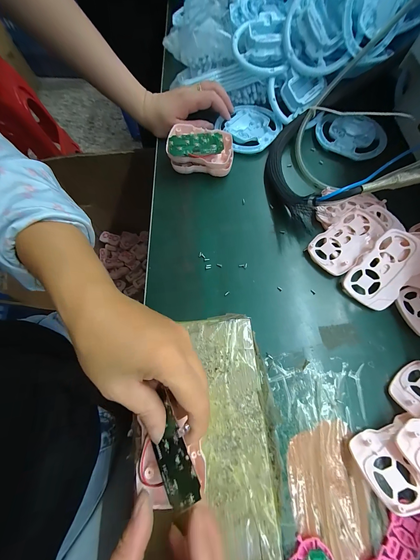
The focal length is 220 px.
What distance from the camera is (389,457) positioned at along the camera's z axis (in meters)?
0.195

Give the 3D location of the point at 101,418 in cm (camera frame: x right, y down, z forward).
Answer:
(-13.9, 17.9, 27.9)

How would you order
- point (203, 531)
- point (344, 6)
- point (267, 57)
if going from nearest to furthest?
point (203, 531) → point (344, 6) → point (267, 57)

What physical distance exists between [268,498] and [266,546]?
1.18 inches

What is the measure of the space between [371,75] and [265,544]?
546mm

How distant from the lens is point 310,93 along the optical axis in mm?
336

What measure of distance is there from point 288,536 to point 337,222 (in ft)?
1.064

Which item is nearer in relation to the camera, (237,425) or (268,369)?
(237,425)

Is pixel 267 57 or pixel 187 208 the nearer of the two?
pixel 187 208

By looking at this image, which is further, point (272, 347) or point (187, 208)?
point (187, 208)

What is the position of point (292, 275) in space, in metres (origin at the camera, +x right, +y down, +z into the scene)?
(0.103, -0.005, 0.271)

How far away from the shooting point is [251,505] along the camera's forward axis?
0.587 feet

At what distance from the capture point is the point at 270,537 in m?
0.172

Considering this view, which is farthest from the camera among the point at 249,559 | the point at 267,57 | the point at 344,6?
the point at 267,57

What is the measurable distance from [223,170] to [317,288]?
0.210 m

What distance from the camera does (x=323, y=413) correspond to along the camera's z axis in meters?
0.219

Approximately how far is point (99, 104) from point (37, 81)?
1.030ft

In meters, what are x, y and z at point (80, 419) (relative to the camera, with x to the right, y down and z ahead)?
(-0.173, 0.186, 0.290)

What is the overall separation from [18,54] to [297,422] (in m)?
2.086

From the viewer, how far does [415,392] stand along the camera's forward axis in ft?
0.708

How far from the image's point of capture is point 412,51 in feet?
0.892

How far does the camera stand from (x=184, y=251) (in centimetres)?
27.9

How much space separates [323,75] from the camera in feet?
1.062
